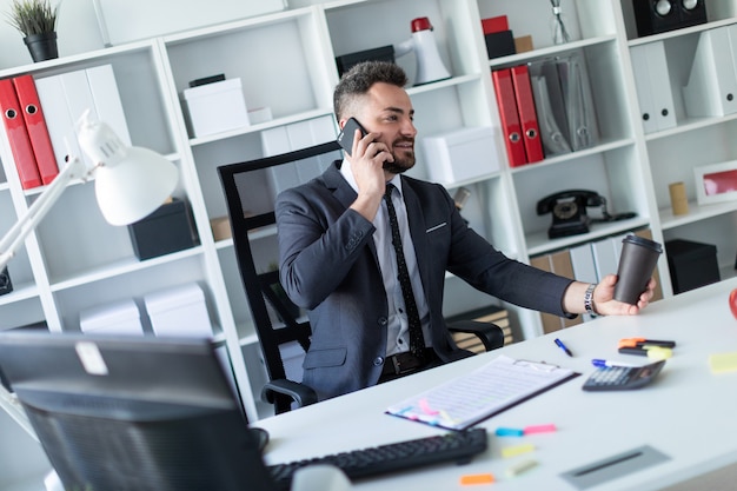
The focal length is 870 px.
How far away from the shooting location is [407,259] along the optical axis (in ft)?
7.81

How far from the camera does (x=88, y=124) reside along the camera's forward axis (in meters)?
1.40

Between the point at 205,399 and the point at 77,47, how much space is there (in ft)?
9.39

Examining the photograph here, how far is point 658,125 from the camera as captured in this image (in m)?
3.84

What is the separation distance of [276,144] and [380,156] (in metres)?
1.19

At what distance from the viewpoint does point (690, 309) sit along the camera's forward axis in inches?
76.8

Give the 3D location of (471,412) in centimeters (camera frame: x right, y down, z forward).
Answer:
(18, 29, 154)

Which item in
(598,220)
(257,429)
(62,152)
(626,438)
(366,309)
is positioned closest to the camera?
(626,438)

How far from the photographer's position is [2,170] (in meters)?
3.48

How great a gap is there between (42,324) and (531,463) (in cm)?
258

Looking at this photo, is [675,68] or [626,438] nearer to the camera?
[626,438]

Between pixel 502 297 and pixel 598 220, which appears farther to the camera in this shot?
pixel 598 220

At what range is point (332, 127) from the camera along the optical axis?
3.42 meters

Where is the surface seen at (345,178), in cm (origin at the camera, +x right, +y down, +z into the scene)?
(-6, -18, 240)

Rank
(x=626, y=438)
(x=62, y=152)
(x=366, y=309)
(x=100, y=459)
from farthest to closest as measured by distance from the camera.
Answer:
(x=62, y=152) → (x=366, y=309) → (x=626, y=438) → (x=100, y=459)

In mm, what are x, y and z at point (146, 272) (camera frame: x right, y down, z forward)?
(-923, 113, 3637)

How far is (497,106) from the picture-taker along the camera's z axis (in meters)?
3.61

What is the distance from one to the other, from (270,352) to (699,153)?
2.75 meters

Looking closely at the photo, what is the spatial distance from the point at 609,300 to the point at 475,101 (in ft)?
6.14

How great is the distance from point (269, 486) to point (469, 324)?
1.50 metres

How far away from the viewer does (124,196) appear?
4.62ft

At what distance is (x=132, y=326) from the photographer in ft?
10.8

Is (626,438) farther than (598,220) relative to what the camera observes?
No
